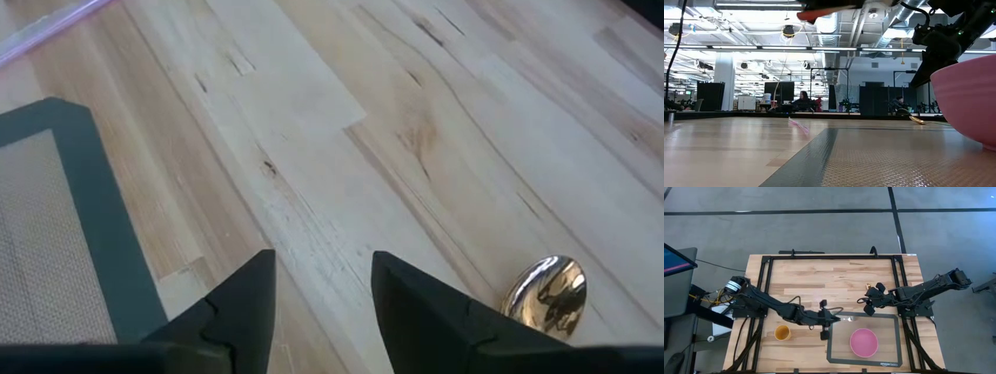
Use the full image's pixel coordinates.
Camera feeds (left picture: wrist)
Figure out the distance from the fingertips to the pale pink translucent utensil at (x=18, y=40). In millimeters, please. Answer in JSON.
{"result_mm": 277}
